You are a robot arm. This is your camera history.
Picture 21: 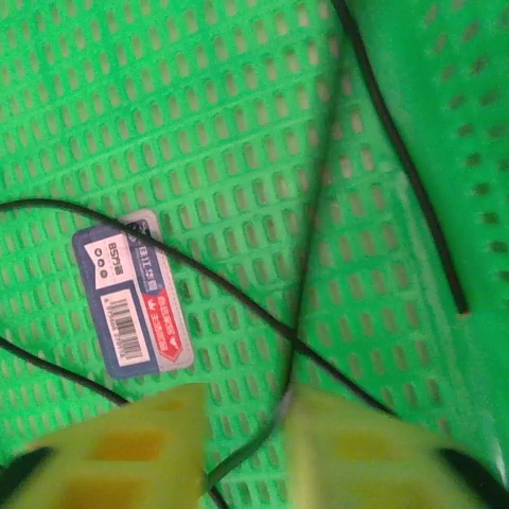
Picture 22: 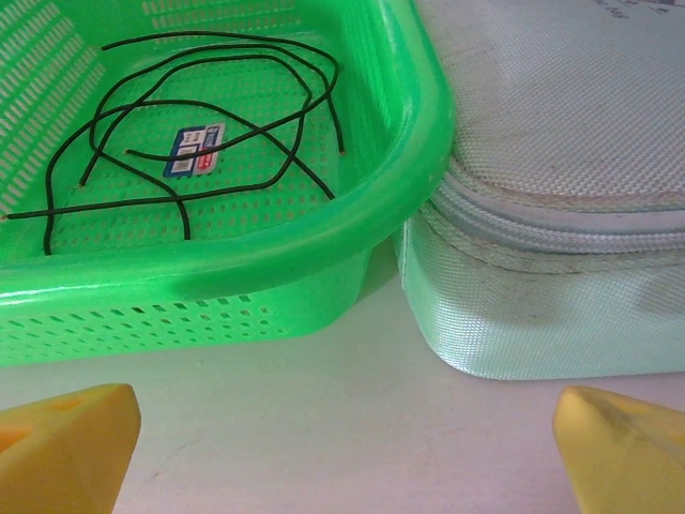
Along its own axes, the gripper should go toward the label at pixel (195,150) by 10.1 centimetres to the left and 1.0 centimetres up.
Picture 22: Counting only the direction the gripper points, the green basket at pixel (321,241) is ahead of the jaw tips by 1.8 centimetres.
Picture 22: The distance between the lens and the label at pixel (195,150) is 28.2 centimetres.
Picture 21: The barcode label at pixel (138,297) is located 6.3 centimetres from the end effector's fingertips.
